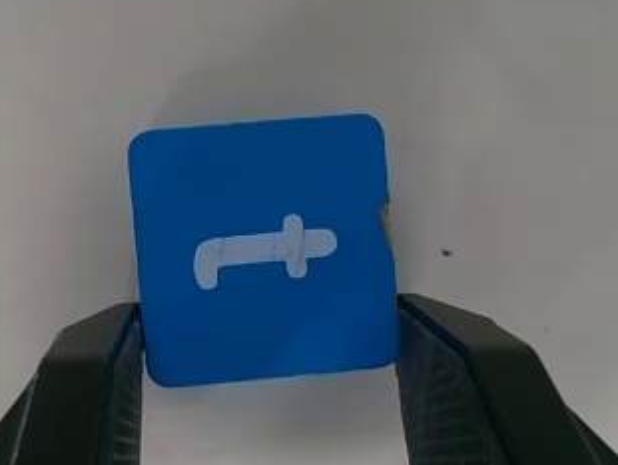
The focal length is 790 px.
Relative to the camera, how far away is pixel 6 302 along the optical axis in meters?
0.106

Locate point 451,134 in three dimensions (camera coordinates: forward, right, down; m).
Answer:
(0.119, 0.021, -0.014)

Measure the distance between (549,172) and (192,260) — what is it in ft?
0.190

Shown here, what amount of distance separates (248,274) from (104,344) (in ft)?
0.070

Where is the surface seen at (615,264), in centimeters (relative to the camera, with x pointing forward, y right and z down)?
(12.2, 4.5, 0.5)

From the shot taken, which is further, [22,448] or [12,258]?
[12,258]

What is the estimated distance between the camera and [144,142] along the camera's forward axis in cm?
9.4

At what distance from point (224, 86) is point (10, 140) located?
0.031 metres

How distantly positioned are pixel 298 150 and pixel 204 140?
11 mm

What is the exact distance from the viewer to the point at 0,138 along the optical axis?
108mm

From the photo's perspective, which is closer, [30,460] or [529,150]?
[30,460]

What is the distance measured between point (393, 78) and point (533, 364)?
0.181ft

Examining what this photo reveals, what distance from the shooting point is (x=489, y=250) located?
0.387ft

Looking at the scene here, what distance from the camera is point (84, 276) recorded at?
0.352 ft

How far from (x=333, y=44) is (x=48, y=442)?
7.2cm

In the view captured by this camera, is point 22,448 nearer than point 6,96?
Yes

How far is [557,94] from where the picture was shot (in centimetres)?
12.2

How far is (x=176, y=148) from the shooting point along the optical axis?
0.310ft

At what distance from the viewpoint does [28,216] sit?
4.24 inches

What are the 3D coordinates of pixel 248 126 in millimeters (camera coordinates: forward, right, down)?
(96, -8, -13)

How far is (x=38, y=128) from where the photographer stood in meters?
0.109
